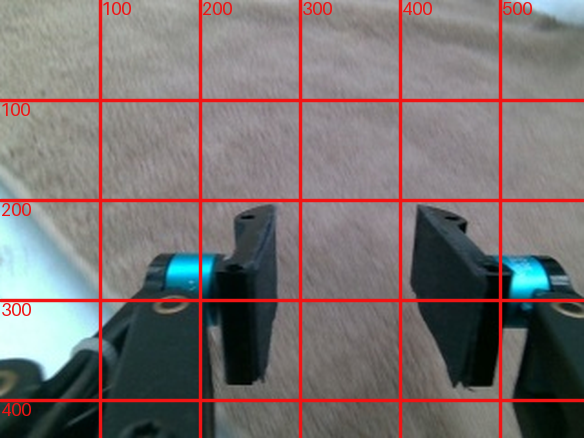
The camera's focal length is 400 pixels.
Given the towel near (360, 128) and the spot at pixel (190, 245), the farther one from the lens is the towel near (360, 128).
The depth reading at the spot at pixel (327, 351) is 13.7 cm.
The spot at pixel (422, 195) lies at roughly 18.3 cm from the camera.
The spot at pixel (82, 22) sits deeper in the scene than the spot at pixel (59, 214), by 5.6 cm.
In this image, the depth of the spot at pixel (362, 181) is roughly 18.7 cm.
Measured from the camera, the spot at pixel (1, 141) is 18.1 cm away.
